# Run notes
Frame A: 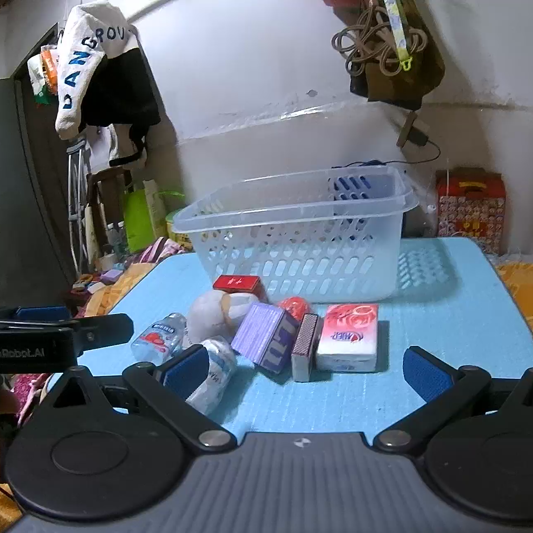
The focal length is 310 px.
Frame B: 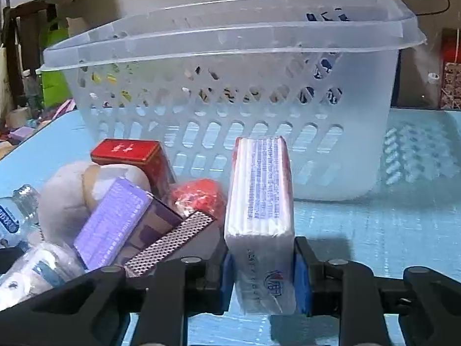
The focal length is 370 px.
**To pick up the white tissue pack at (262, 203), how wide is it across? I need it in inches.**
about 0.9 in

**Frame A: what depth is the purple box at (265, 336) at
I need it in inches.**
about 10.2 in

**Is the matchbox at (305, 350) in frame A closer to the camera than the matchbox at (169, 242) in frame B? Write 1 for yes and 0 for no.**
0

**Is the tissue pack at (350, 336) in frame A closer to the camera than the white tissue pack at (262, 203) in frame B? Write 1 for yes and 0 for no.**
0

